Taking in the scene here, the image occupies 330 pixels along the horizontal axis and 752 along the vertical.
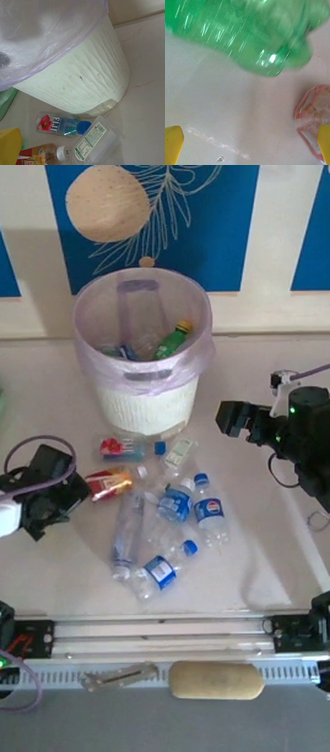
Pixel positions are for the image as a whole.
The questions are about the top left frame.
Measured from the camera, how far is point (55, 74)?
0.213 meters

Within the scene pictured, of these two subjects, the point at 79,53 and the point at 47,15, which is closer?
the point at 47,15

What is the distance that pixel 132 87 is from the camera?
1.170ft

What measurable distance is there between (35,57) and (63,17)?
0.178ft

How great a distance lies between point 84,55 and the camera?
0.219 metres

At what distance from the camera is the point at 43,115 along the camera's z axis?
1.312 ft

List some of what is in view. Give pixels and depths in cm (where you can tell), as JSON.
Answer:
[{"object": "clear bottle", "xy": [94, 140]}, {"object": "FIJI bottle", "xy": [61, 124], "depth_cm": 34.9}]

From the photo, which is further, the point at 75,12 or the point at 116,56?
the point at 116,56

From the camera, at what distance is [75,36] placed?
18.8 centimetres

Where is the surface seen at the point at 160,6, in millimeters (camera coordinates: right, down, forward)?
(235, -229, 433)

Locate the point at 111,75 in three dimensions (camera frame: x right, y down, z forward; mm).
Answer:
(56, -13, 285)

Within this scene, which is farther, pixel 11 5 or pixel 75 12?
pixel 75 12

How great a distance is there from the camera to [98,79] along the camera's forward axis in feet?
0.871

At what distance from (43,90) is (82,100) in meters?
0.076

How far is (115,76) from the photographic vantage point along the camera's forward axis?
29.8 centimetres

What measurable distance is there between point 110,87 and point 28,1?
208 millimetres

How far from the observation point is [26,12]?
5.75 inches
